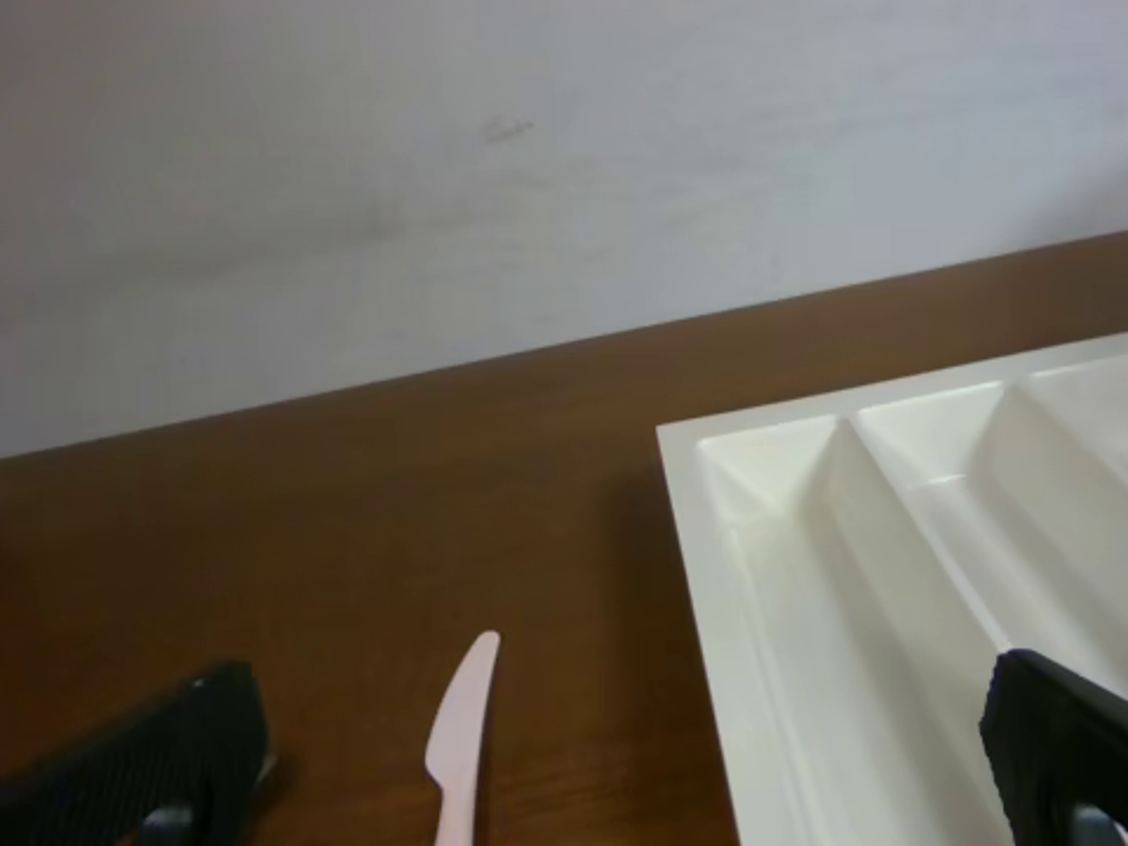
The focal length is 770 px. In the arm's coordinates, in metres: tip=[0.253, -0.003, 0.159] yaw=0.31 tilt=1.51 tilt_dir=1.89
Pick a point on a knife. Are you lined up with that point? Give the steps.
Knife: pixel (452, 755)
Spot straight below the gripper: below the image
Offset right in the image ~ -0.100 m
Offset up in the image ~ 0.130 m
Image right, in the arm's axes = (cos(yaw), sin(yaw)) = (cos(0.31), sin(0.31)) = (0.952, 0.305)
Image up, in the arm's axes = (-sin(yaw), cos(yaw)) = (-0.305, 0.952)
Move = offset right * image right + offset up * image up = -0.100 * (0.952, 0.305) + 0.130 * (-0.305, 0.952) = (-0.135, 0.093) m
New position = tip + move = (0.253, -0.003) + (-0.135, 0.093) = (0.118, 0.090) m
Length of the move = sqrt((-0.135)**2 + 0.093**2) = 0.164 m
Lined up (within 0.02 m)? 0.164 >= 0.02, so no
